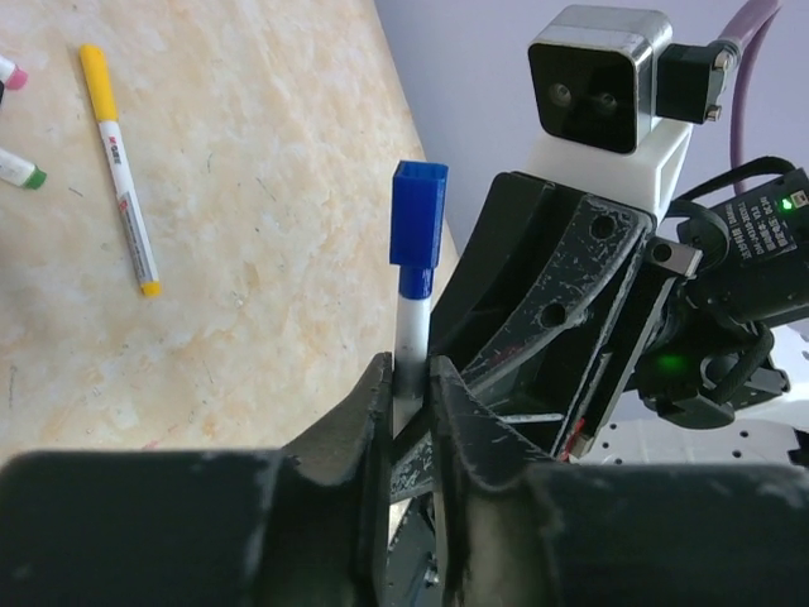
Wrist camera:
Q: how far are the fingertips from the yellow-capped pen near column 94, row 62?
0.263 metres

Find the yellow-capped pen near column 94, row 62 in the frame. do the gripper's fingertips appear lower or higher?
lower

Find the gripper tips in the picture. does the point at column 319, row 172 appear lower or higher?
higher

